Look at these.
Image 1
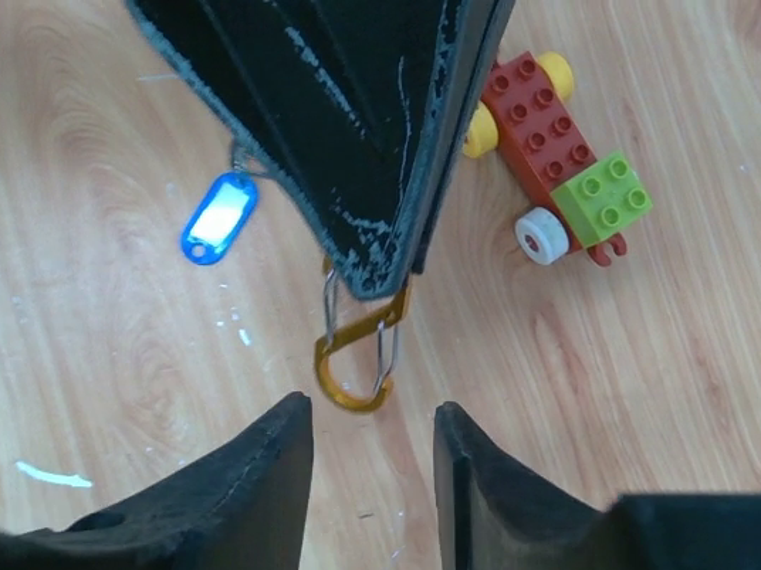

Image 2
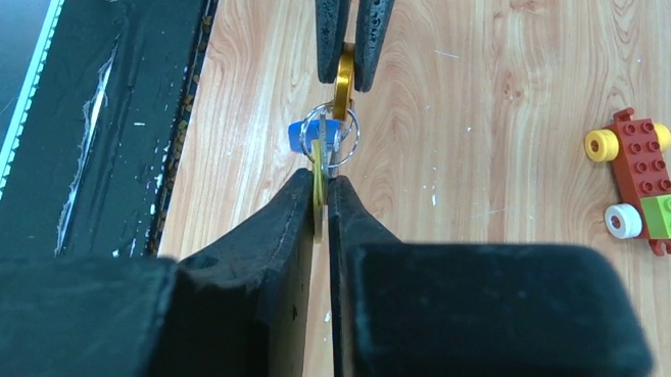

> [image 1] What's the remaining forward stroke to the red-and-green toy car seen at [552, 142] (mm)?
180
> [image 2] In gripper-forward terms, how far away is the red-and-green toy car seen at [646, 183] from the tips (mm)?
109
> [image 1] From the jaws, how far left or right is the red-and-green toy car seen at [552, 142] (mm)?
81 to the right
